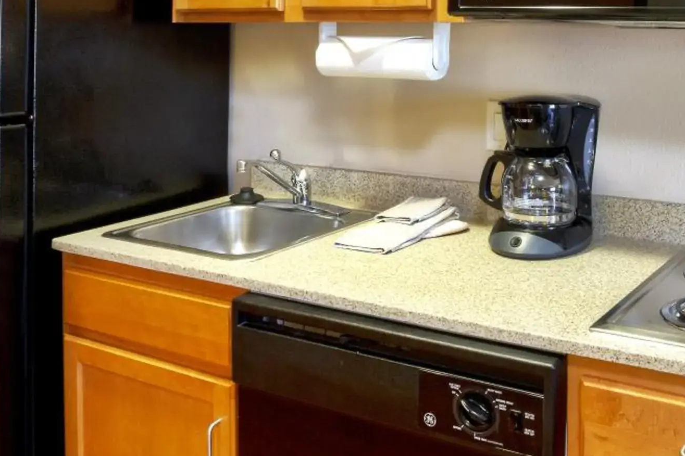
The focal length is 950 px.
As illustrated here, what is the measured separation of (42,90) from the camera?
80.0 inches

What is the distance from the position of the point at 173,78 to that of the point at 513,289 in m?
1.14

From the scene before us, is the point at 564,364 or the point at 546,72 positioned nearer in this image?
the point at 564,364

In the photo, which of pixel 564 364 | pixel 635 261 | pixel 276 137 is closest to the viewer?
pixel 564 364

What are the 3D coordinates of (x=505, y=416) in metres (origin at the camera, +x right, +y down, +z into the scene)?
(0.24, 0.27, 1.35)

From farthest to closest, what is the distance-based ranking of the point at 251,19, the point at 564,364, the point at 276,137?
the point at 276,137 > the point at 251,19 > the point at 564,364

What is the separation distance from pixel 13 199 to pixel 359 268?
2.49 feet

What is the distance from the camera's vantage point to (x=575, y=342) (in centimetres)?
130

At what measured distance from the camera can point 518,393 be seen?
1340 millimetres

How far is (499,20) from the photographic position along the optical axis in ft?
5.76

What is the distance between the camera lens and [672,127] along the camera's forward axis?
1830mm

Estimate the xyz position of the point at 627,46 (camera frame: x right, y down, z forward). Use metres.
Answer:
(0.57, -0.36, 1.87)

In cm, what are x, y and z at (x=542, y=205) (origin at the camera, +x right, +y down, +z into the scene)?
(38, -4, 180)

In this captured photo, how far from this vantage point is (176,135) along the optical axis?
2.36m

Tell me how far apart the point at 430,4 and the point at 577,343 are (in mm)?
769

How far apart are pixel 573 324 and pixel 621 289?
0.23m

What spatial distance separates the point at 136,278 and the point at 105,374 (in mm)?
234

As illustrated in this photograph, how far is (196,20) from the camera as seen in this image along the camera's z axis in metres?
2.16

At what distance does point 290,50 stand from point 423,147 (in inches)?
17.6

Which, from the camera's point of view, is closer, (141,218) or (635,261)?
(635,261)

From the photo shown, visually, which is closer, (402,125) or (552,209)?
(552,209)

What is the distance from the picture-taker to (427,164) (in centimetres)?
220

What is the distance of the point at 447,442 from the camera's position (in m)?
1.42
